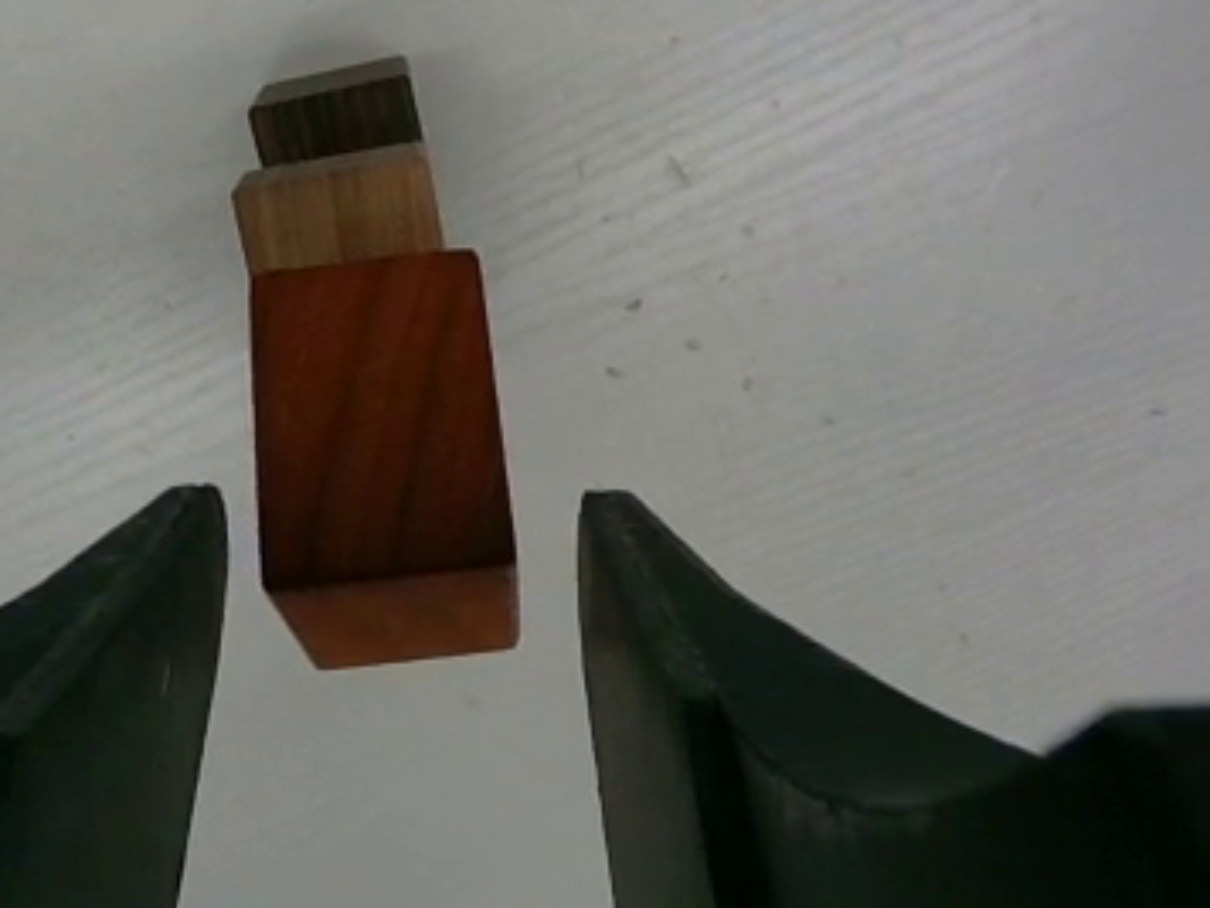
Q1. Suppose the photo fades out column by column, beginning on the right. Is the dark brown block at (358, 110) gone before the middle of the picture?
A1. no

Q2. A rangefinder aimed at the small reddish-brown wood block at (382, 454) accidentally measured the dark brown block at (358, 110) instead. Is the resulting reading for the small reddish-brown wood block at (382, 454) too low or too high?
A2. too high

